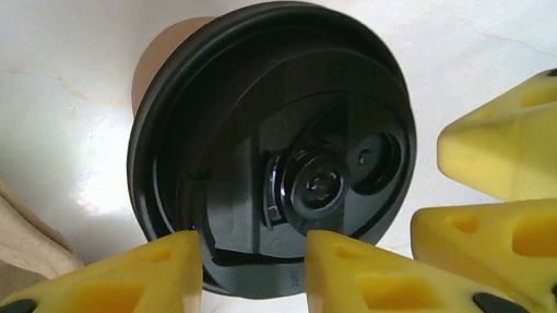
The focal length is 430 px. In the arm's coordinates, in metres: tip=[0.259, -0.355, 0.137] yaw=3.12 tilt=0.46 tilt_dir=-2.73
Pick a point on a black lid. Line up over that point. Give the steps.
Black lid: pixel (273, 132)
Going straight down, the gripper lands at: (231, 223)
Error right in the image ≈ 0.012 m
Error up in the image ≈ 0.021 m
Image right, in the arm's axes = (cos(yaw), sin(yaw)) = (cos(3.12), sin(3.12)) = (-1.000, 0.022)
Image up, in the arm's axes = (-sin(yaw), cos(yaw)) = (-0.022, -1.000)
Move = error right · image right + error up · image up = 0.012 · (-1.000, 0.022) + 0.021 · (-0.022, -1.000) = (-0.012, -0.021) m
Goal = tip + move = (0.259, -0.355) + (-0.012, -0.021) = (0.247, -0.376) m
Length of the move = √((-0.012)² + (-0.021)²) = 0.024 m
Lined up before moving (within 0.02 m)? 0.024 ≥ 0.02, so no
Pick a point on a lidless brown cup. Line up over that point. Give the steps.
Lidless brown cup: pixel (162, 39)
Going straight down, the gripper lands at: (231, 223)
Error right in the image ≈ 0.008 m, ignoring height (the point only appears left of the landing spot because of the viewpoint)
Error up in the image ≈ 0.032 m
Image right, in the arm's axes = (cos(yaw), sin(yaw)) = (cos(3.12), sin(3.12)) = (-1.000, 0.022)
Image up, in the arm's axes = (-sin(yaw), cos(yaw)) = (-0.022, -1.000)
Move = error right · image right + error up · image up = 0.008 · (-1.000, 0.022) + 0.032 · (-0.022, -1.000) = (-0.009, -0.032) m
Goal = tip + move = (0.259, -0.355) + (-0.009, -0.032) = (0.250, -0.387) m
Length of the move = √((-0.009)² + (-0.032)²) = 0.033 m
Lined up before moving (within 0.02 m)? 0.033 ≥ 0.02, so no
